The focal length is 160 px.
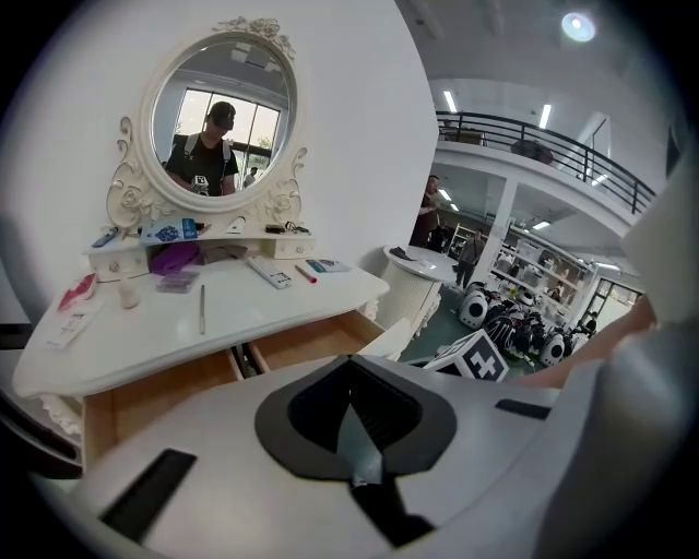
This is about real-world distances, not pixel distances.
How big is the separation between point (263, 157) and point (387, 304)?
3.499 ft

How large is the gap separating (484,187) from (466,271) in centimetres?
208.0

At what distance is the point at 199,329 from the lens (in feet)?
0.690

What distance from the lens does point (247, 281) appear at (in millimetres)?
377

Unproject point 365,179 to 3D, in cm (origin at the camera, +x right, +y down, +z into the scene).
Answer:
(9.4, -53.6, 81.5)

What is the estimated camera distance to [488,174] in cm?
223.6

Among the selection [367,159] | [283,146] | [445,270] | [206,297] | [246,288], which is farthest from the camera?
[445,270]

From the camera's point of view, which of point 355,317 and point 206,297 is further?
point 355,317

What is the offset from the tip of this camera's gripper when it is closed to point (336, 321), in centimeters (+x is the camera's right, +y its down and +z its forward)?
(-4.3, 8.6, 40.5)

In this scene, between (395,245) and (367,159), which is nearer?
(367,159)

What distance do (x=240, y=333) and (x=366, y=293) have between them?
0.345 metres

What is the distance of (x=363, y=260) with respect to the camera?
3.724ft

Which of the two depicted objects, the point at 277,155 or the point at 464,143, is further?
the point at 464,143

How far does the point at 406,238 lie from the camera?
158.3 cm

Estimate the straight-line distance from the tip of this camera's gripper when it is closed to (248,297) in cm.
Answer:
30.9

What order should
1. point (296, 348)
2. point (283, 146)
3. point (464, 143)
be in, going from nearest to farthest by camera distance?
point (296, 348)
point (283, 146)
point (464, 143)

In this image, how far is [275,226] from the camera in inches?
20.49

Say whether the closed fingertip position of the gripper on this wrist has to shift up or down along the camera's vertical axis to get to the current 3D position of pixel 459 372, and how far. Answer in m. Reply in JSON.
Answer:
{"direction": "down", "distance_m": 0.042}

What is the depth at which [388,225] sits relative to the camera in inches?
47.01

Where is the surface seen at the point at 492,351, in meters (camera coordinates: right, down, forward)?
(0.164, 0.083, 0.143)

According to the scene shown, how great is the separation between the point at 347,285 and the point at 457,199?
215.89 inches

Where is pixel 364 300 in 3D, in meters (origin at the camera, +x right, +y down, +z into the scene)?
(0.046, 0.064, 0.457)

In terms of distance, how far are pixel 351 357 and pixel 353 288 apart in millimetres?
392

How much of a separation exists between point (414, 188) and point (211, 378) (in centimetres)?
165.9

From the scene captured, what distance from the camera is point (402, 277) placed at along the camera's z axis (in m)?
1.003

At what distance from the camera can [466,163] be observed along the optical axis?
2.401 m

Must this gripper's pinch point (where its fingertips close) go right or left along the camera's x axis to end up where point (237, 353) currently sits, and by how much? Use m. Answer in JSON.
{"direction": "left", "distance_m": 0.223}
